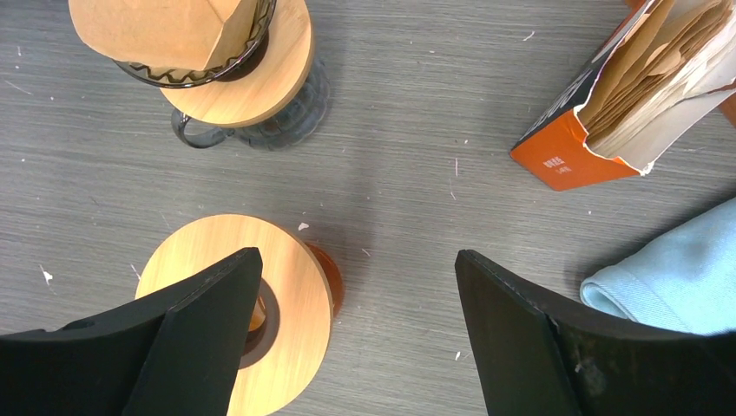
Question: How far apart are the fingertips and the orange box at (553, 152) (metres)? Format: JSON
Answer: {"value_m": 0.184}

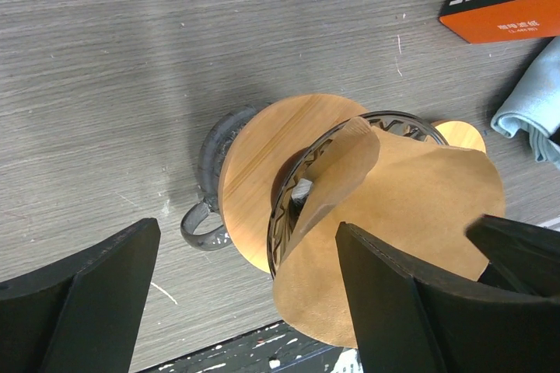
Question: How far apart are the fingertips and the orange box at (488, 21) (metres)? Format: JSON
Answer: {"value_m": 0.303}

